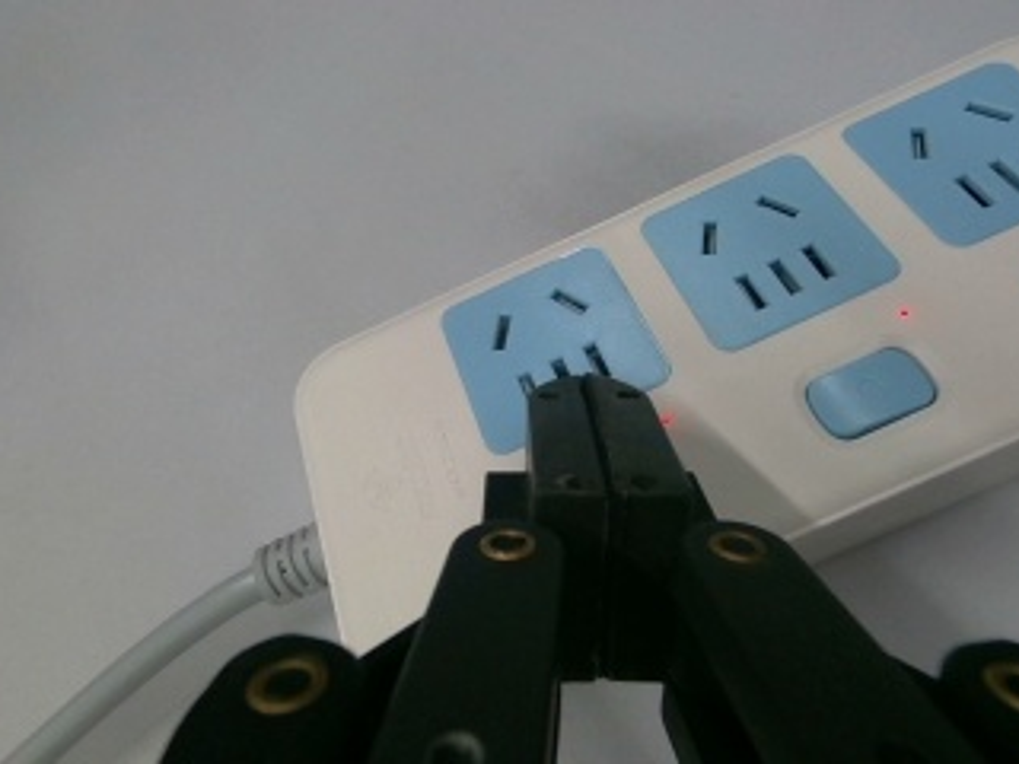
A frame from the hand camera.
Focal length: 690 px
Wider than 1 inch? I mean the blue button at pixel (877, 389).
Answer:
No
